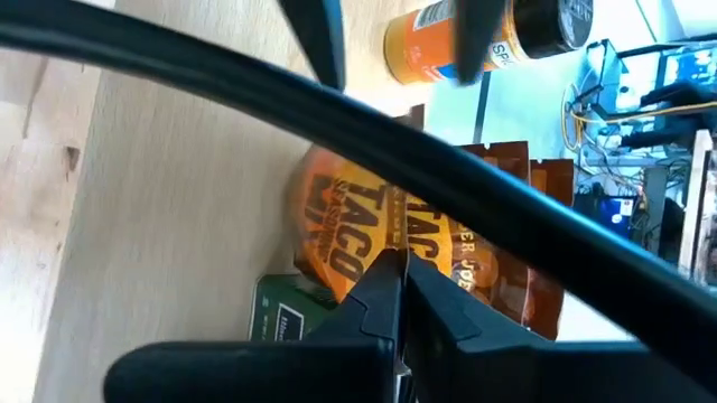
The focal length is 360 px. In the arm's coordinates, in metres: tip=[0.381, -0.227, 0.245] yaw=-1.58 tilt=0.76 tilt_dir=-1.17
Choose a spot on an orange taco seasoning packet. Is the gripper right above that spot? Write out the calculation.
Orange taco seasoning packet: pixel (359, 228)
Spot straight below the gripper: (353, 252)
Error right in the image ≈ -0.001 m
Error up in the image ≈ 0.009 m
Image right, in the arm's axes = (cos(yaw), sin(yaw)) = (cos(-1.58), sin(-1.58)) = (-0.009, -1.000)
Image up, in the arm's axes = (-sin(yaw), cos(yaw)) = (1.000, -0.009)
Move = error right * image right + error up * image up = -0.001 * (-0.009, -1.000) + 0.009 * (1.000, -0.009) = (0.009, 0.001) m
Target = tip + move = (0.381, -0.227) + (0.009, 0.001) = (0.390, -0.226) m
Distance to move = sqrt(0.009^2 + 0.001^2) = 0.009 m
Lined up (within 0.02 m)? 0.009 < 0.02, so yes
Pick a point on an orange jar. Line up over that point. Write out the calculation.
Orange jar: pixel (436, 45)
Spot straight below the gripper: (353, 252)
Error right in the image ≈ 0.097 m
Error up in the image ≈ 0.103 m
Image right, in the arm's axes = (cos(yaw), sin(yaw)) = (cos(-1.58), sin(-1.58)) = (-0.009, -1.000)
Image up, in the arm's axes = (-sin(yaw), cos(yaw)) = (1.000, -0.009)
Move = error right * image right + error up * image up = 0.097 * (-0.009, -1.000) + 0.103 * (1.000, -0.009) = (0.102, -0.098) m
Target = tip + move = (0.381, -0.227) + (0.102, -0.098) = (0.483, -0.325) m
Distance to move = sqrt(0.102^2 + (-0.098)^2) = 0.141 m
Already lined up (within 0.02 m)? 0.141 >= 0.02, so no
